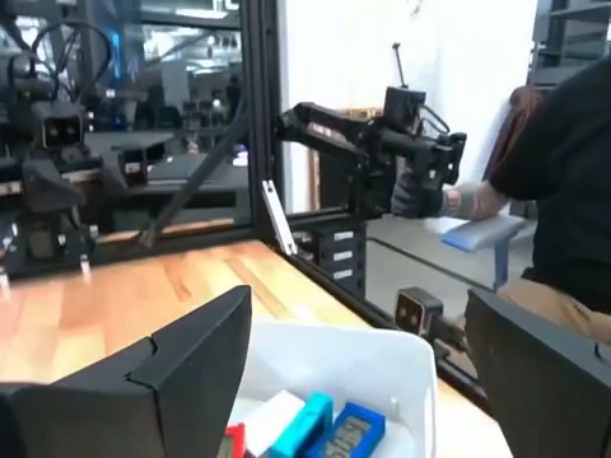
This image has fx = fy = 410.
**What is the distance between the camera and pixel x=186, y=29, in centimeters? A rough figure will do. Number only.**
344

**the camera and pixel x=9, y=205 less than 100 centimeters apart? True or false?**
true

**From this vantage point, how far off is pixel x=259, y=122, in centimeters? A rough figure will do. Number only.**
75

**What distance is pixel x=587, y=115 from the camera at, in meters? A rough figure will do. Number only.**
0.63

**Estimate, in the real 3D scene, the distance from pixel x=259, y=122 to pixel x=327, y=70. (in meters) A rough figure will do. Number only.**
3.08

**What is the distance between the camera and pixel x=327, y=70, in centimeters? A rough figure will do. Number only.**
358

